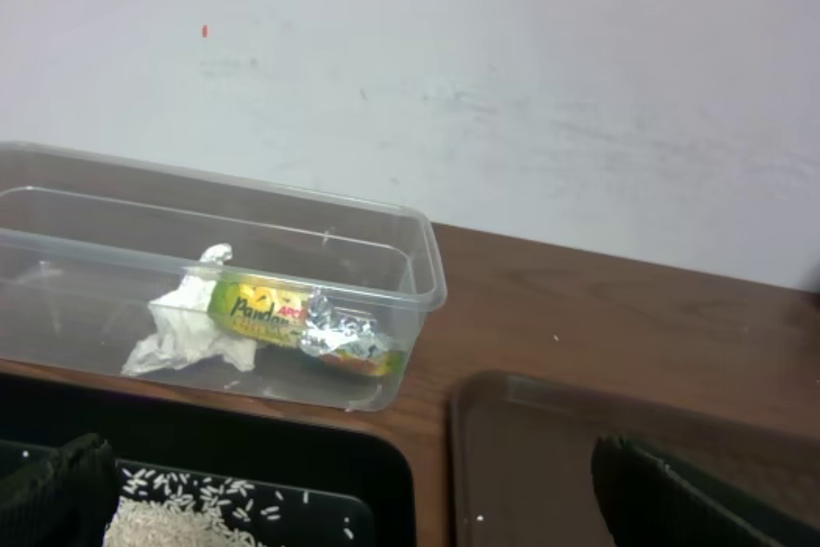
Q1. What is the fingertip distance to the brown serving tray at pixel <527, 421>?
A1. ~29.0 cm

